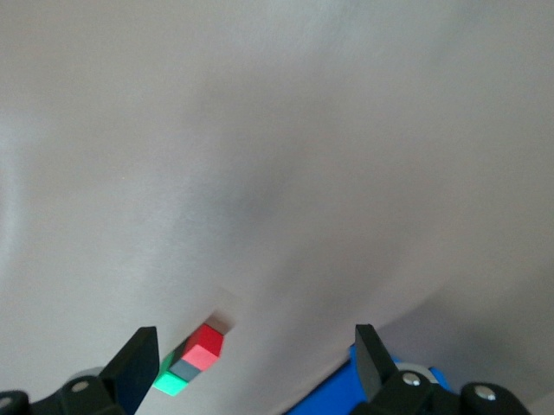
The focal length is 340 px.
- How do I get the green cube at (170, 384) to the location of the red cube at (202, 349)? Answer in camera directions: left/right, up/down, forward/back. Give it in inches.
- right by 2.0 inches, then up by 2.3 inches, then back by 1.2 inches
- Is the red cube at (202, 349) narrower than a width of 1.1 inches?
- no
